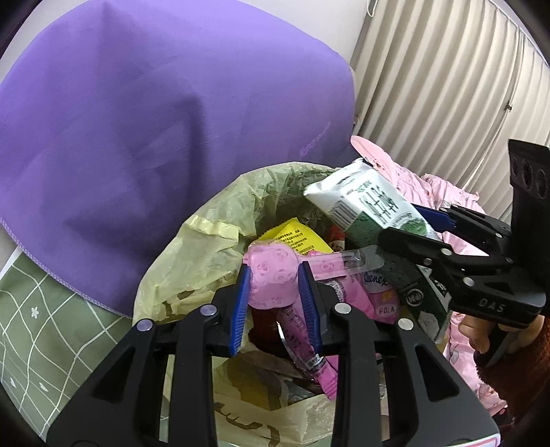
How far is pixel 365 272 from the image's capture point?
0.479 ft

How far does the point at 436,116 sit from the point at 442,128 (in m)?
0.12

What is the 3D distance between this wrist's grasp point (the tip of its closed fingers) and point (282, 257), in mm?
14

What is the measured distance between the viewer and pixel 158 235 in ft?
0.63

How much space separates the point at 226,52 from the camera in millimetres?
149

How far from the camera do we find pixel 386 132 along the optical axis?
1.52 m

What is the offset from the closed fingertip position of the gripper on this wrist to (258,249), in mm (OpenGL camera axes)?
(-10, 17, -8)

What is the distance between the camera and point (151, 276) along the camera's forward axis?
0.363ft

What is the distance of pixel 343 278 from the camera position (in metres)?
0.14

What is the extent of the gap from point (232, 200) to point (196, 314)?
0.10 metres

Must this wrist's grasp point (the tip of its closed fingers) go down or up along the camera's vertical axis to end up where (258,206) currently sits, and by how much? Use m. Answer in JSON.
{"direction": "up", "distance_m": 0.048}

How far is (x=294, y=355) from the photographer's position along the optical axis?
0.11 meters

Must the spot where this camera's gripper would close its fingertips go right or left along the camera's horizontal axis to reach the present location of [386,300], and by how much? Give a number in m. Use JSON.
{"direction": "right", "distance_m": 0.085}

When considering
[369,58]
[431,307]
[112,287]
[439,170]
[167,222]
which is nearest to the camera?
[431,307]

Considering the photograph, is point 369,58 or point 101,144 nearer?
point 101,144

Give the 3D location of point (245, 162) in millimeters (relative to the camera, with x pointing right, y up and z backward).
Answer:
(-30, 63, -213)

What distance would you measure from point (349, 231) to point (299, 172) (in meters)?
0.07

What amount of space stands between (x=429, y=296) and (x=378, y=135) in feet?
6.09

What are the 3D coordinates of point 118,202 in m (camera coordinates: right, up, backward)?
(-0.138, 0.018, -0.149)

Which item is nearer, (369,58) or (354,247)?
(354,247)

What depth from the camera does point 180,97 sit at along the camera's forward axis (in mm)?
140

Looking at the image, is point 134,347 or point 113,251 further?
point 113,251

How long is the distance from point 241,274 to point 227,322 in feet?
0.11

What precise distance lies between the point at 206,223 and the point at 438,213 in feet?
0.69

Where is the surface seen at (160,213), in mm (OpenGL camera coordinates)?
(-110, 9, -184)

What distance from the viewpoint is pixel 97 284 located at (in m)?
0.13

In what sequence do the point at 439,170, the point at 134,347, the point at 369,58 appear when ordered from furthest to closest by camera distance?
the point at 439,170
the point at 369,58
the point at 134,347
